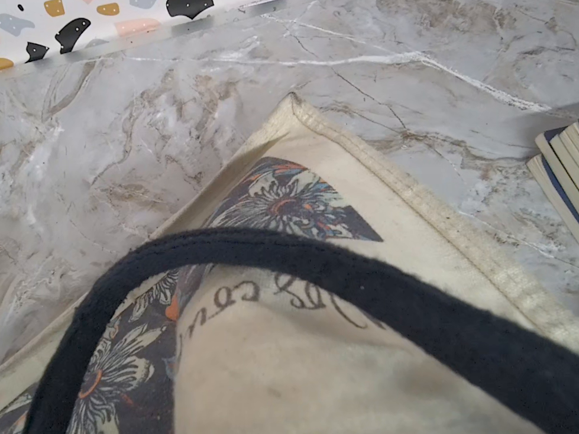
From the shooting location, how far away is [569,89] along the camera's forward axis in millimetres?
483

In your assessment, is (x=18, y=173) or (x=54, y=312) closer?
(x=54, y=312)

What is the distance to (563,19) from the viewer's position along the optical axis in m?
0.527

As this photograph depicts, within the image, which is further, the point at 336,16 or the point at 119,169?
the point at 336,16

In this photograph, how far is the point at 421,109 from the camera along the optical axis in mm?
456

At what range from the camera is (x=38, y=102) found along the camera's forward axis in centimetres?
41.0

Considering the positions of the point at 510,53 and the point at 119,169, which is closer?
the point at 119,169

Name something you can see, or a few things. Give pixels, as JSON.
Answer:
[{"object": "navy strap handle", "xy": [426, 311]}]

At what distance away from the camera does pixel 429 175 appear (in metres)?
0.421

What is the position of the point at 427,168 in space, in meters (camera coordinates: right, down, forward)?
(0.122, -0.040, 0.424)

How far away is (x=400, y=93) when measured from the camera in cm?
46.2

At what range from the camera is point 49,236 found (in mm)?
343

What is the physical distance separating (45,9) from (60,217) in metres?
0.241

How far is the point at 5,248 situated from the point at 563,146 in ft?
1.652

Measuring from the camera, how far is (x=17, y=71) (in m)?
0.434

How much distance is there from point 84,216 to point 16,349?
130mm

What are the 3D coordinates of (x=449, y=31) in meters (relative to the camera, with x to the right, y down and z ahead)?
(0.162, -0.186, 0.508)

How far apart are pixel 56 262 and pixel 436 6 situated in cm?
49.2
